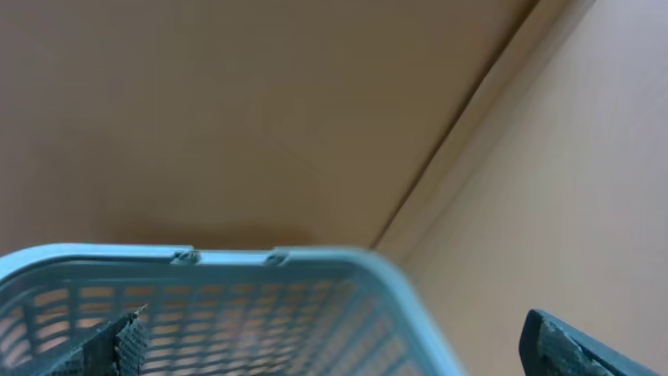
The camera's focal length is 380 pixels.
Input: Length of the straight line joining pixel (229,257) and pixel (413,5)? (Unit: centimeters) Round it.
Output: 37 cm
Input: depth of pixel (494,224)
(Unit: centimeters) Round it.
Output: 68 cm
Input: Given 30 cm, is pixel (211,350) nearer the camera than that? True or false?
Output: False
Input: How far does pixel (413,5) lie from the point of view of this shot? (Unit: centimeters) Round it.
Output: 47 cm
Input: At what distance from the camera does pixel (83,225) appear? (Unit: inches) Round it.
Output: 19 in
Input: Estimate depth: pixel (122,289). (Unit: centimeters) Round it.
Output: 36 cm
